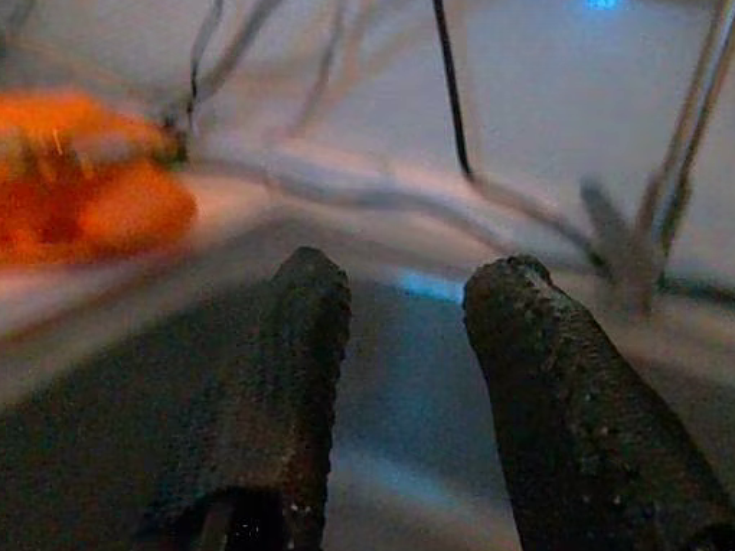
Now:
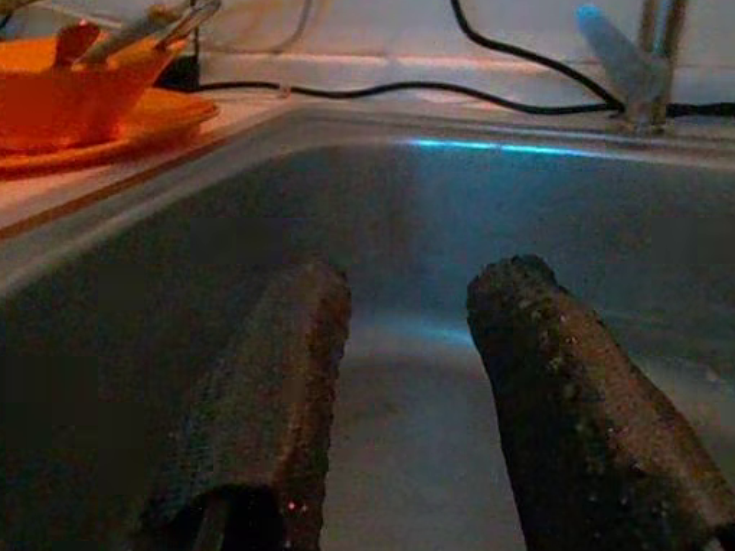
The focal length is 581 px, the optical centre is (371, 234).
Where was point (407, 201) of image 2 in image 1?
[379, 335]
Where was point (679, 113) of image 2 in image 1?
[670, 290]
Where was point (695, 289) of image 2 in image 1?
hidden
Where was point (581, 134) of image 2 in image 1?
hidden
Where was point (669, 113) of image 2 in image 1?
[659, 289]
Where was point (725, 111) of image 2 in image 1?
[713, 295]
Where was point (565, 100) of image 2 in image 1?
[555, 252]
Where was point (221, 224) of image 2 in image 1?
[178, 353]
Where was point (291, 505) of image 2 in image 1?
on the gripper
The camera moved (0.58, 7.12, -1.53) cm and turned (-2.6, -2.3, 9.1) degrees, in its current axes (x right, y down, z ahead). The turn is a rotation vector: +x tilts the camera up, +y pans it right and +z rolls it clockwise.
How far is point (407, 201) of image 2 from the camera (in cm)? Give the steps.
Same point in image 1: (379, 335)
Lens distortion: small
Corrected for the turn = (379, 335) rotated by (2.6, 2.3, -9.1) degrees = (416, 304)
Disparity in y = 304 - 201 = 103 px
Pixels from centre = 304 - 234 = 70 px
Depth = (focal length × move down - pixels from centre × move ahead) / disparity = (581 × 7.12 - 70 × (-1.53)) / 103 = (4136.72 - (-107.1)) / 103 = 4243.82 / 103 = 41.2 cm
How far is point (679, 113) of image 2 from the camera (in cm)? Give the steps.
Same point in image 1: (670, 290)
Lens distortion: small
Corrected for the turn = (670, 290) rotated by (2.6, 2.3, -9.1) degrees = (703, 214)
Disparity in y = 214 - 113 = 101 px
Pixels from centre = 214 - 234 = -20 px
Depth = (focal length × move down - pixels from centre × move ahead) / disparity = (581 × 7.12 - (-20) × (-1.53)) / 101 = (4136.72 - 30.6) / 101 = 4106.12 / 101 = 40.7 cm
